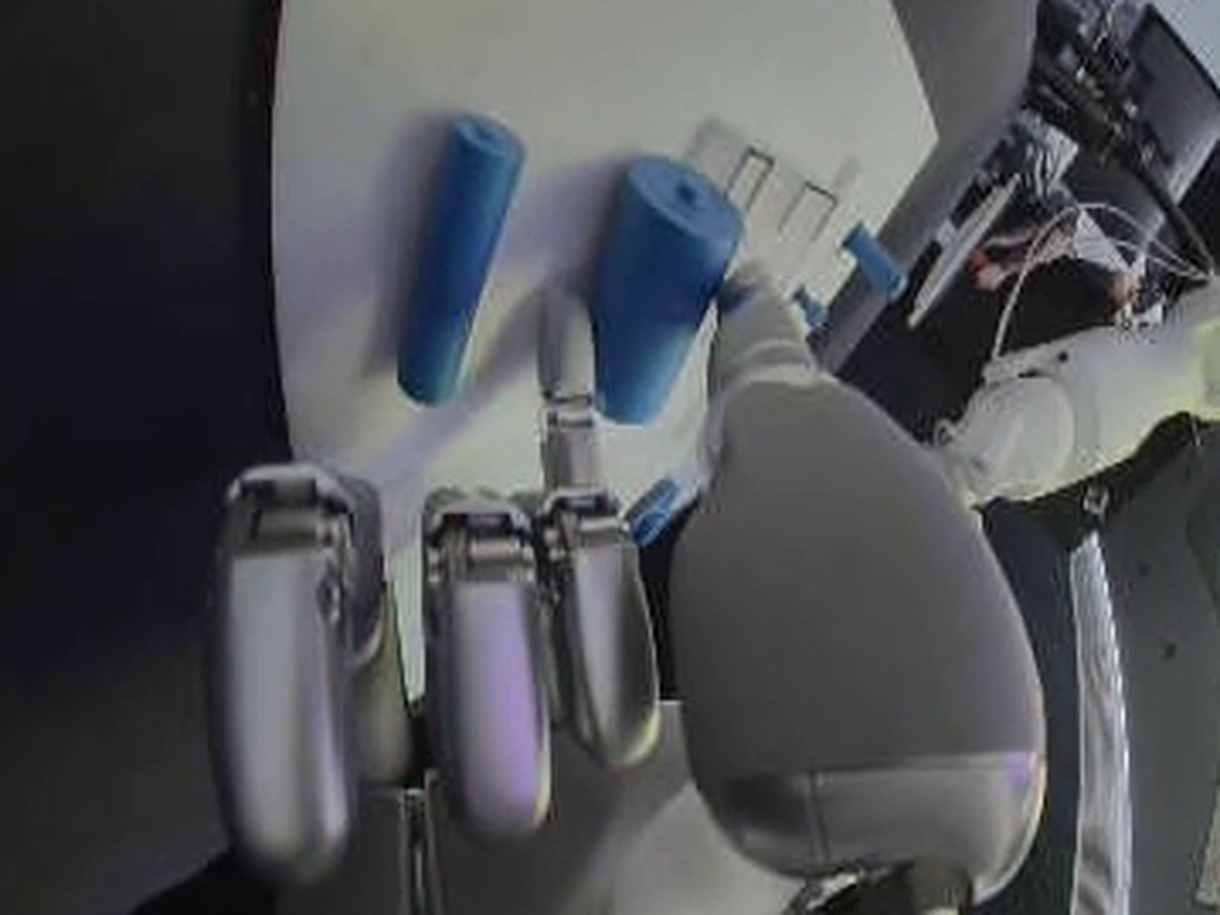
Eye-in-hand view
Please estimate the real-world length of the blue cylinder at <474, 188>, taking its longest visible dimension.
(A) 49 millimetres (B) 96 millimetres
(A) 49 millimetres
